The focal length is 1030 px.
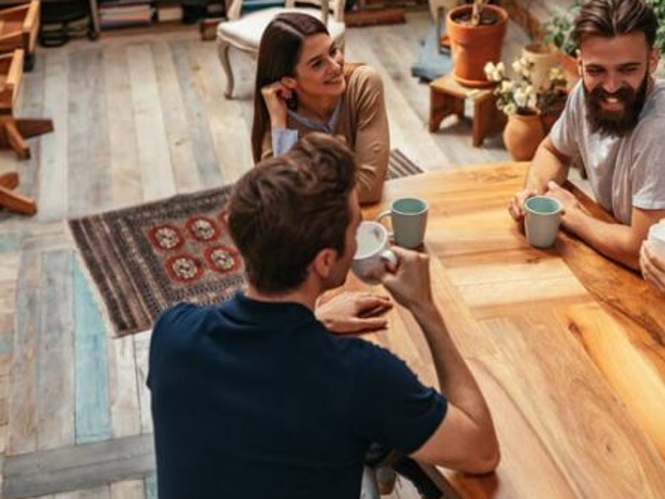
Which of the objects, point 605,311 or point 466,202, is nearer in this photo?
point 605,311

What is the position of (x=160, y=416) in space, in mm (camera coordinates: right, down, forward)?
(-254, 246, 1531)

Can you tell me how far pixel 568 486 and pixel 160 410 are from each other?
629 millimetres

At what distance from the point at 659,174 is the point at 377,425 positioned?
1.08 metres

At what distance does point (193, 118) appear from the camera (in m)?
5.13

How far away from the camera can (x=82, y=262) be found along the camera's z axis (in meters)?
3.92

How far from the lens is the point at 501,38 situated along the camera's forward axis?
4.72 metres

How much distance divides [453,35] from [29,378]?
8.20ft

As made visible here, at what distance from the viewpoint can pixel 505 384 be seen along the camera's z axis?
1.79m

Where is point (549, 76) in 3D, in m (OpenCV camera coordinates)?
(0.93, -0.74, 4.42)

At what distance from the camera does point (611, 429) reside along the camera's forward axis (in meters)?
1.67

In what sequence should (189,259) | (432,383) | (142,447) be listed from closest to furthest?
(432,383) → (142,447) → (189,259)

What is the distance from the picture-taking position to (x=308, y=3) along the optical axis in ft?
18.0

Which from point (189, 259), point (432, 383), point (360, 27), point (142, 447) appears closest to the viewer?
point (432, 383)

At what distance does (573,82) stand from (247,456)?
3.32m

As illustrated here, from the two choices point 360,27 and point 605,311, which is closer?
point 605,311

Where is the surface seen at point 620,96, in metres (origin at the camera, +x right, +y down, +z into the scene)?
(0.65, -0.34, 2.29)

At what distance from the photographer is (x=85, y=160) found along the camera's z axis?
475cm

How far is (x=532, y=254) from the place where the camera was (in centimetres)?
221

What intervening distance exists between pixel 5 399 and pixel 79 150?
1.89 m

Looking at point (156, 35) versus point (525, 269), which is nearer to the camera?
point (525, 269)

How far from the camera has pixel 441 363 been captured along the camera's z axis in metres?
1.64

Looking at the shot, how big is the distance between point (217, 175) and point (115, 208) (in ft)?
1.59
